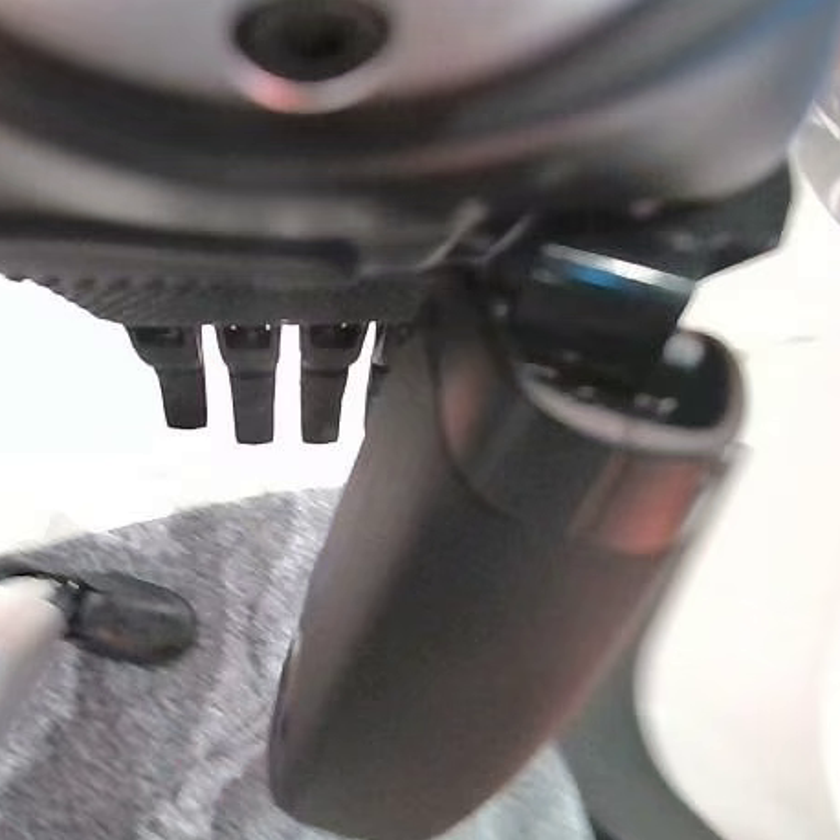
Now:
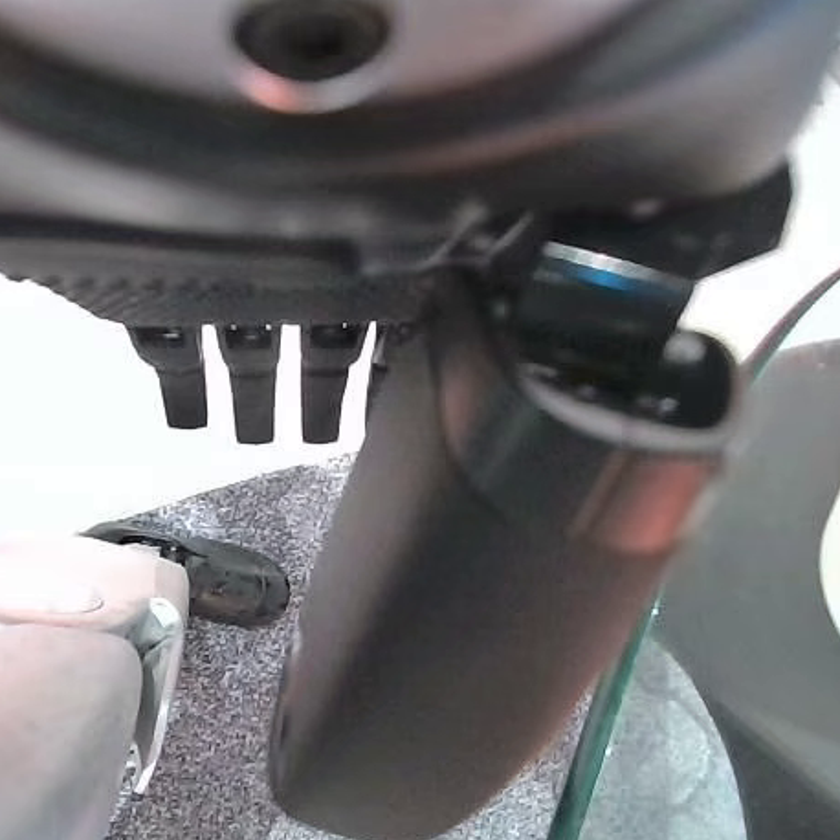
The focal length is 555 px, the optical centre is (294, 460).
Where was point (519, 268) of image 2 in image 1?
on the gripper
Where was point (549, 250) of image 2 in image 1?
on the gripper
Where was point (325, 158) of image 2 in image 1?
on the gripper
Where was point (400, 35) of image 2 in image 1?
on the gripper
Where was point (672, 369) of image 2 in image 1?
on the gripper
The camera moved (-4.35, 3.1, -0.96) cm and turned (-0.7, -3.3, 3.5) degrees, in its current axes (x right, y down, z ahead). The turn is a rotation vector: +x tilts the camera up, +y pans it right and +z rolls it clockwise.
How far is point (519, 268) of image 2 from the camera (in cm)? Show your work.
Match in image 1: it moves with the camera, so can't triangulate
Depth ≈ 6.0 cm
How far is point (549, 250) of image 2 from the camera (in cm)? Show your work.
Match in image 1: it moves with the camera, so can't triangulate
Depth ≈ 5.9 cm
